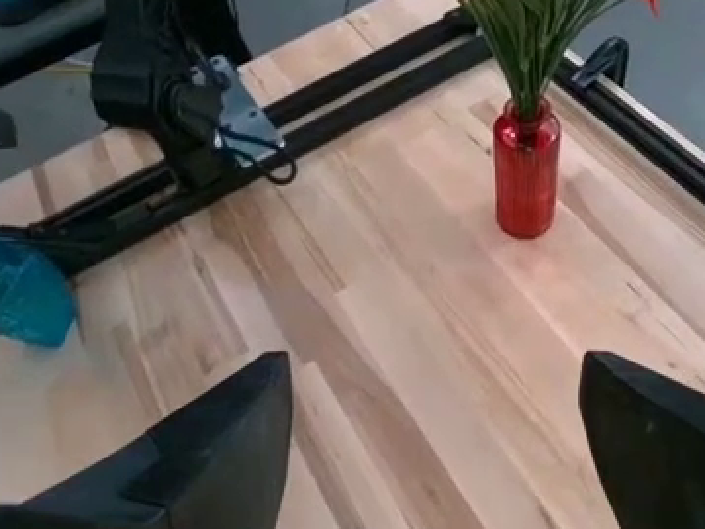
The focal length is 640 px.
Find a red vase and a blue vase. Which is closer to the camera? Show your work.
Red vase: at (527, 140), depth ≈ 48.5 cm
Blue vase: at (6, 287), depth ≈ 54.0 cm
Depths: 48.5 < 54.0
Answer: red vase
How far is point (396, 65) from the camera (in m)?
0.718
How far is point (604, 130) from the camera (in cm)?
62.8
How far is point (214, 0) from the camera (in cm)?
85.2
